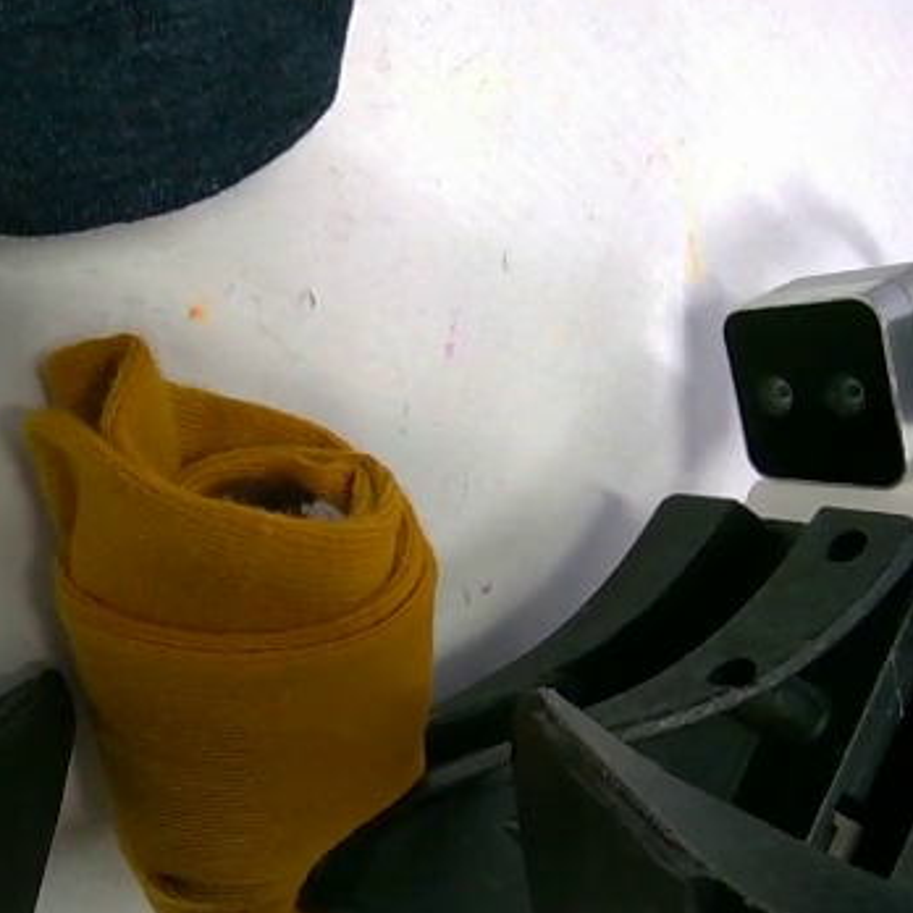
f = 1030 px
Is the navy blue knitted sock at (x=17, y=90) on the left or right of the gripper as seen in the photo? left
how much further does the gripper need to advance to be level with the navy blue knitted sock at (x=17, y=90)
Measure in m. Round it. 0.03
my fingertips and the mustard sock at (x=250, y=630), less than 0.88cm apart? No.
